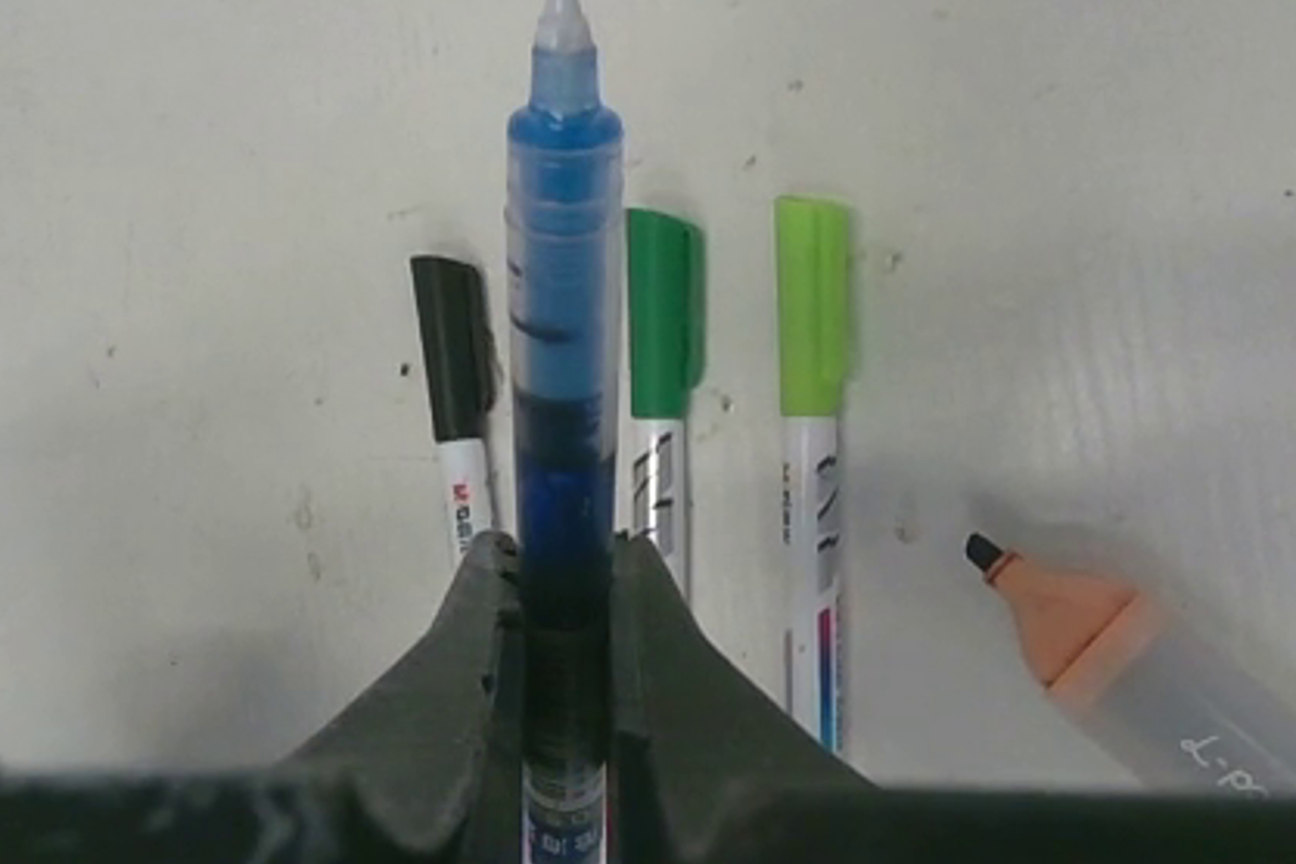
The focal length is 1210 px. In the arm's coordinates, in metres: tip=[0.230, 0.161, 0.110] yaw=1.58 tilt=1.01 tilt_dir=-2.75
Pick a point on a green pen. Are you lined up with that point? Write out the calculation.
Green pen: at (666, 247)
Where the gripper would land if lowered straight down: (812, 530)
Offset right in the image ≈ -0.029 m
Offset up in the image ≈ 0.054 m
Image right, in the arm's axes = (cos(yaw), sin(yaw)) = (cos(1.58), sin(1.58)) = (-0.009, 1.000)
Image up, in the arm's axes = (-sin(yaw), cos(yaw)) = (-1.000, -0.009)
Move = offset right * image right + offset up * image up = -0.029 * (-0.009, 1.000) + 0.054 * (-1.000, -0.009) = (-0.054, -0.029) m
New position = tip + move = (0.230, 0.161) + (-0.054, -0.029) = (0.176, 0.132) m
Length of the move = sqrt((-0.054)^2 + (-0.029)^2) = 0.061 m
Lined up (within 0.02 m)? 0.061 >= 0.02, so no
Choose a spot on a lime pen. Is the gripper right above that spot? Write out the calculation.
Lime pen: at (812, 228)
Where the gripper would land if lowered straight down: (812, 530)
Offset right in the image ≈ 0.002 m
Offset up in the image ≈ 0.055 m
Image right, in the arm's axes = (cos(yaw), sin(yaw)) = (cos(1.58), sin(1.58)) = (-0.009, 1.000)
Image up, in the arm's axes = (-sin(yaw), cos(yaw)) = (-1.000, -0.009)
Move = offset right * image right + offset up * image up = 0.002 * (-0.009, 1.000) + 0.055 * (-1.000, -0.009) = (-0.055, 0.002) m
New position = tip + move = (0.230, 0.161) + (-0.055, 0.002) = (0.175, 0.163) m
Length of the move = sqrt((-0.055)^2 + 0.002^2) = 0.055 m
Lined up (within 0.02 m)? 0.055 >= 0.02, so no
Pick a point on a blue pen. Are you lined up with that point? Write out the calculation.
Blue pen: at (564, 181)
Where the gripper would land if lowered straight down: (812, 530)
Offset right in the image ≈ 0.028 m (measured parallel to the ground, though from here the point appears left of the landing spot)
Offset up in the image ≈ 0.035 m
Image right, in the arm's axes = (cos(yaw), sin(yaw)) = (cos(1.58), sin(1.58)) = (-0.009, 1.000)
Image up, in the arm's axes = (-sin(yaw), cos(yaw)) = (-1.000, -0.009)
Move = offset right * image right + offset up * image up = 0.028 * (-0.009, 1.000) + 0.035 * (-1.000, -0.009) = (-0.035, 0.028) m
New position = tip + move = (0.230, 0.161) + (-0.035, 0.028) = (0.195, 0.189) m
Length of the move = sqrt((-0.035)^2 + 0.028^2) = 0.045 m
Lined up (within 0.02 m)? 0.045 >= 0.02, so no
